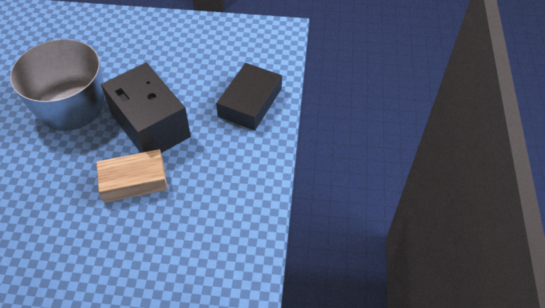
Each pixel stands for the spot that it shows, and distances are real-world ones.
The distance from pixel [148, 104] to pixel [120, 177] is 4.5 inches.
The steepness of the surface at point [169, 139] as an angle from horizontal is 90 degrees.
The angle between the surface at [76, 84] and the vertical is 89 degrees.
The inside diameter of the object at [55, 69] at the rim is 5.0 inches.
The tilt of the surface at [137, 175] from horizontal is 0 degrees.
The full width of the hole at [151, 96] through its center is 0.5 inches.
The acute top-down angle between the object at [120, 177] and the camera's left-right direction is 14 degrees.
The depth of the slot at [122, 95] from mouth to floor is 0.4 inches.
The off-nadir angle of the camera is 36 degrees.
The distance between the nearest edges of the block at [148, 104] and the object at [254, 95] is 2.2 inches.
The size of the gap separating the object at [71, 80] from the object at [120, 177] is 3.5 inches.
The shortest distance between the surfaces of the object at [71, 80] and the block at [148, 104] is 0.2 inches.
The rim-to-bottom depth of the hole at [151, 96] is 0.3 inches.
